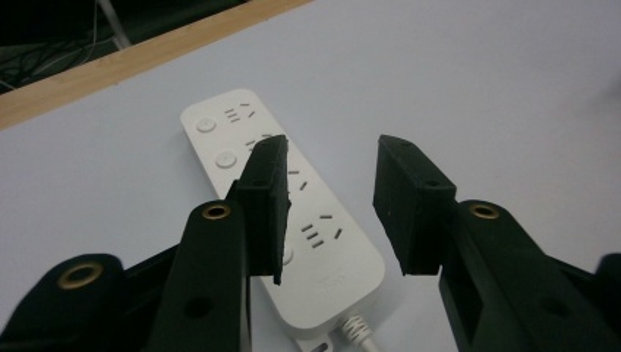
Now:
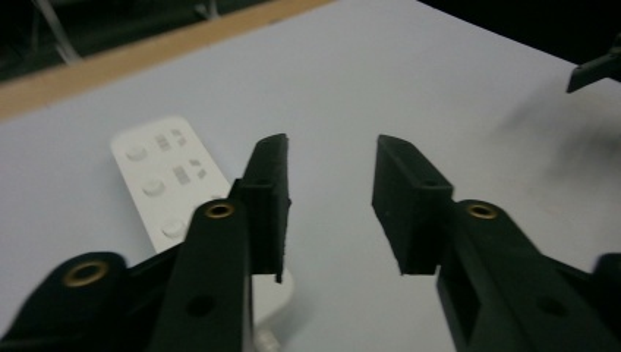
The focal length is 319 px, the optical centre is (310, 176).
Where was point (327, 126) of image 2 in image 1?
[399, 97]
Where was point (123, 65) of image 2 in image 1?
[183, 42]
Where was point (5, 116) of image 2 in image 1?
[79, 95]
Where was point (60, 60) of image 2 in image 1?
[117, 50]
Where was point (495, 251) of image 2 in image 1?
on the gripper
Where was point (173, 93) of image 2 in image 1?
[234, 67]
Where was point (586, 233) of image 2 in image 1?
out of view
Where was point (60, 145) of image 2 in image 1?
[130, 121]
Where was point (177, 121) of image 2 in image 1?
[245, 92]
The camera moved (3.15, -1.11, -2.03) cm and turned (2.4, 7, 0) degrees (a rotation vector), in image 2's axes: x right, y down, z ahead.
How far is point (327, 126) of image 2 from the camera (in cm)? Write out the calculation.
In image 1: (399, 97)
Lens distortion: small
Corrected for the turn = (399, 97) rotated by (-2.4, -7, 0) degrees = (358, 113)
Parallax in x = 358 − 327 = 31 px
Pixels from centre = 358 − 310 = 48 px
Depth = (focal length × move right − pixels from centre × move ahead) / parallax = (319 × 3.15 − 48 × (-2.03)) / 31 = (1004.85 − (-97.44)) / 31 = 1102.29 / 31 = 35.6 cm
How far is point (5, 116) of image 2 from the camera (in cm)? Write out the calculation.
In image 1: (79, 95)
Lens distortion: small
Corrected for the turn = (79, 95) rotated by (-2.4, -7, 0) degrees = (16, 101)
Parallax in y = 101 − 116 = -15 px
Pixels from centre = 101 − 176 = -75 px
Depth = (focal length × move down − pixels from centre × move ahead) / parallax = (319 × (-1.11) − (-75) × (-2.03)) / (-15) = (-354.09 − 152.25) / (-15) = -506.34 / (-15) = 33.8 cm
